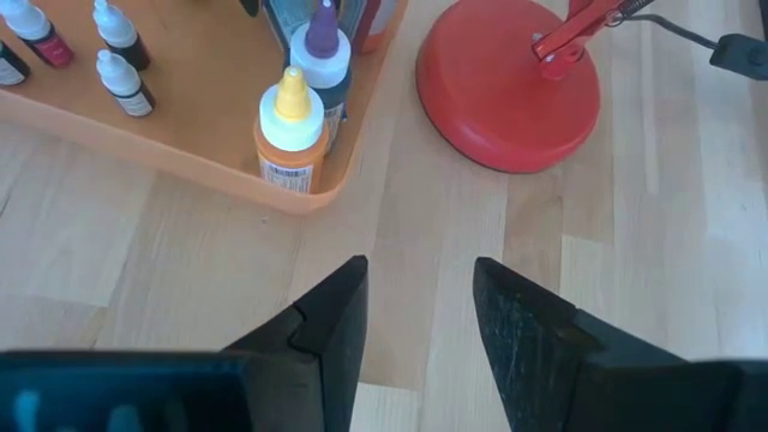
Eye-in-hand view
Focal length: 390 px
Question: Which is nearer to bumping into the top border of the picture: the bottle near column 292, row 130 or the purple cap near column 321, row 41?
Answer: the purple cap

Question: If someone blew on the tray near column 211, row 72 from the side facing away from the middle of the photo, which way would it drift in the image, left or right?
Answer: right

